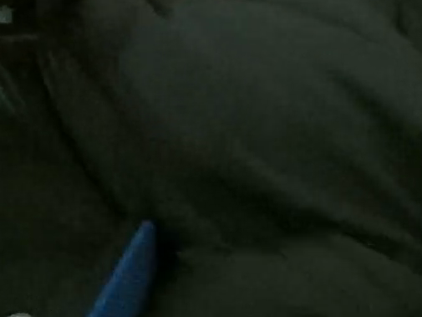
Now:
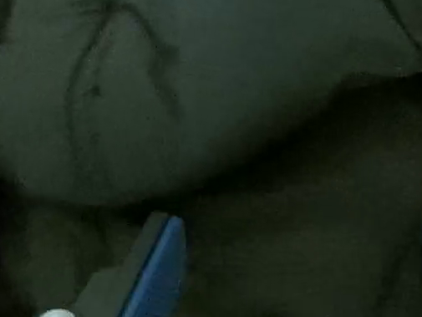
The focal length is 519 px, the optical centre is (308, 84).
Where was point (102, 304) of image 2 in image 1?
on the gripper
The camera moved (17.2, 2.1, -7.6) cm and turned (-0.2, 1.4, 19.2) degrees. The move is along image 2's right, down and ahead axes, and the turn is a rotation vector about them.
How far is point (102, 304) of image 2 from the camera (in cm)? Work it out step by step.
In image 1: it moves with the camera, so can't triangulate
Depth: about 8.1 cm
